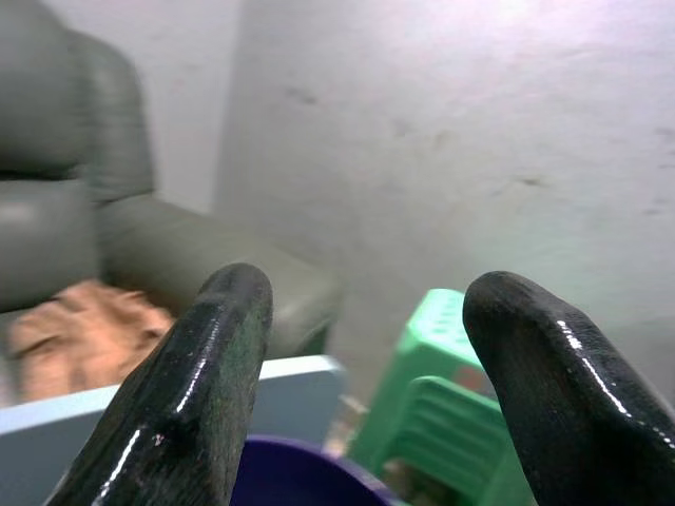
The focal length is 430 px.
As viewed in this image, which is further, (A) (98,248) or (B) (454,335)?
(A) (98,248)

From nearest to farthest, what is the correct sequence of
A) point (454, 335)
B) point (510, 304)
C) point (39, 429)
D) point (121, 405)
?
point (121, 405) < point (510, 304) < point (39, 429) < point (454, 335)

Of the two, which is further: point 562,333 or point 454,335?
point 454,335

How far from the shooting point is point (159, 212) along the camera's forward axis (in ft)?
2.93

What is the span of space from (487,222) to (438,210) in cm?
11.5

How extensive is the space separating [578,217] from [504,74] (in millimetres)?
325

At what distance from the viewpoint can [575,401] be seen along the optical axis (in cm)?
6.2

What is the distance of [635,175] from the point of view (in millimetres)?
787

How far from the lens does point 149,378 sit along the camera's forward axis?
60 millimetres

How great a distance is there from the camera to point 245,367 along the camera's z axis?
77mm

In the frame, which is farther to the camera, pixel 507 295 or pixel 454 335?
pixel 454 335

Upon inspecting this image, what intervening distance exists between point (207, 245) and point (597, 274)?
752 mm

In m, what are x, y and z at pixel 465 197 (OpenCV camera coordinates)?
(0.268, -0.115, 0.938)

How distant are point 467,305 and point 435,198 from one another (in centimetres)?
90.4

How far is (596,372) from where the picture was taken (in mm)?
62

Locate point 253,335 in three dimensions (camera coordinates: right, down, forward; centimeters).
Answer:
(-1.7, 1.7, 8.3)

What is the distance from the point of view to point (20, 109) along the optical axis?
2.489 ft

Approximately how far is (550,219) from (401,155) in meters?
0.36

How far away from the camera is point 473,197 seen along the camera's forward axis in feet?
3.05

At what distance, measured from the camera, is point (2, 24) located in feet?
2.47

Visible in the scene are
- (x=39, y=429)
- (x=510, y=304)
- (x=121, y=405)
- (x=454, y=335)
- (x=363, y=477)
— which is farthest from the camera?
(x=454, y=335)

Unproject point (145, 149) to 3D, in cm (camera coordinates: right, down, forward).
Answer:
(-45.0, -23.0, 97.0)

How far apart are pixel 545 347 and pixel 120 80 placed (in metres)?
1.08
